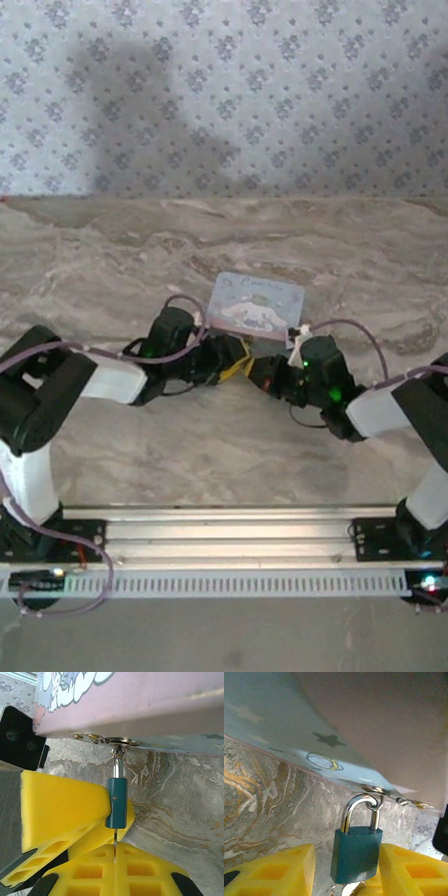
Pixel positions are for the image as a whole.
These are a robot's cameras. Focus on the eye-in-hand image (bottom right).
Checking the spot at pixel <371, 804> against the spot at pixel <419, 868>, the one with less depth is the spot at pixel <419, 868>.
The spot at pixel <314, 796> is at a depth of 4.8 inches.
When the tiny padlock located at <356, 854> and the spot at pixel <293, 878> are compared by camera distance, the farther is the tiny padlock located at <356, 854>.
